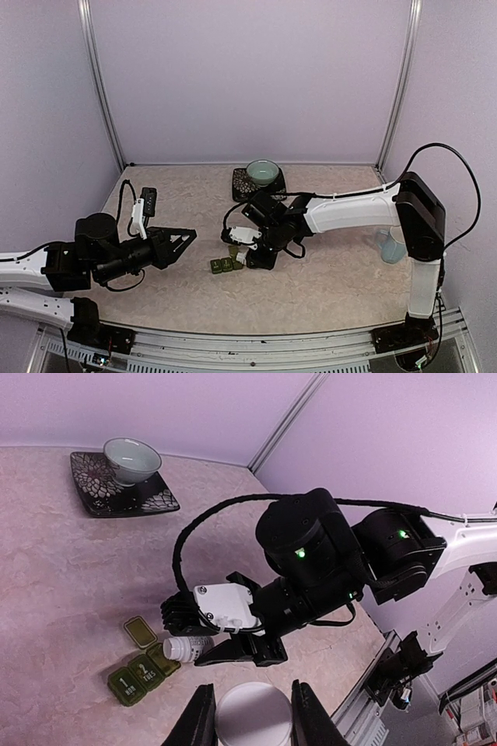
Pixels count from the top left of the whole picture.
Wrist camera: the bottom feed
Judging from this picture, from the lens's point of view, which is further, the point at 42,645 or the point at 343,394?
the point at 343,394

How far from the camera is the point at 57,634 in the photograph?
26.0 centimetres

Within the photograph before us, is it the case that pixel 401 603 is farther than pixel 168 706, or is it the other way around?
pixel 401 603

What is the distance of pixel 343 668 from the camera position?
0.50 meters

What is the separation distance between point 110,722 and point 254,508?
2.026ft

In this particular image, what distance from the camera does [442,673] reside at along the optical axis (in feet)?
2.06

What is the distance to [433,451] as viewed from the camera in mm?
589

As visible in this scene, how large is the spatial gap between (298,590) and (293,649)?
246 millimetres

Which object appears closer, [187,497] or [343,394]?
[187,497]

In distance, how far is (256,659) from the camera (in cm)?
26.0

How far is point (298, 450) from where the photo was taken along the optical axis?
0.87 m

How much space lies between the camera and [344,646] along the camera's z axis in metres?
0.55

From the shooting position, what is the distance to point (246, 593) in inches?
10.70

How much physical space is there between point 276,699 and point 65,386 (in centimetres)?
62.7

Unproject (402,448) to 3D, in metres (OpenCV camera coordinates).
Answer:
(0.430, -0.313, 0.649)

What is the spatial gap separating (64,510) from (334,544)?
16.22 inches

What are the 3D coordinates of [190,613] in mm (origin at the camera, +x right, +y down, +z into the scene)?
(-49, 44, 218)
